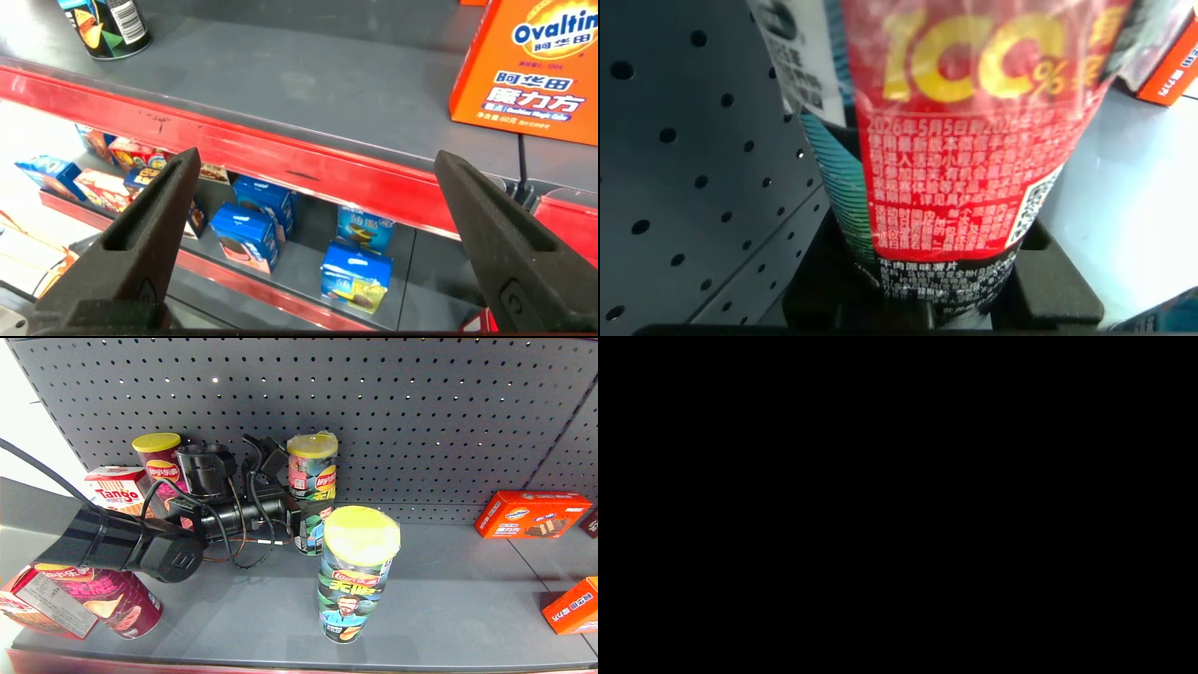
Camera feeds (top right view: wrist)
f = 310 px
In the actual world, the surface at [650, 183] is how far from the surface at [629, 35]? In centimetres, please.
4.8 centimetres
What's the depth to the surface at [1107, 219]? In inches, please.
10.6 inches
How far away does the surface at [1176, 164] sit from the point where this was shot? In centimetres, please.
32.5 centimetres
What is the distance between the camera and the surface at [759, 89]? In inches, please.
5.1 inches
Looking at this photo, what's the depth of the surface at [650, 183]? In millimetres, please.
105 millimetres
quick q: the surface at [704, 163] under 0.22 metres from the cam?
yes
